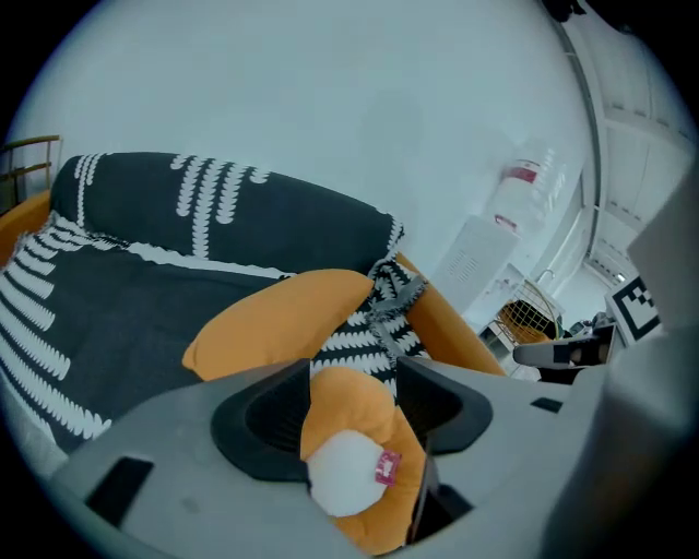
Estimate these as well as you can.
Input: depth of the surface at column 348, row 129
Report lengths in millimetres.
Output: About 379mm from the camera.
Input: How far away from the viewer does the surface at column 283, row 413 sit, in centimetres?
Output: Around 6.1cm.
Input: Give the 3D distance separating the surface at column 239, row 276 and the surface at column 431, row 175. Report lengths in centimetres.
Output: About 70.9cm.
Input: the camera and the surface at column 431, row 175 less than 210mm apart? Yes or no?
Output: no
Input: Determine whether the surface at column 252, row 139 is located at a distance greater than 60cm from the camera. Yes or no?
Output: no
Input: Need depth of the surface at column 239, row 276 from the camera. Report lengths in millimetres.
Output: The depth is 390mm.
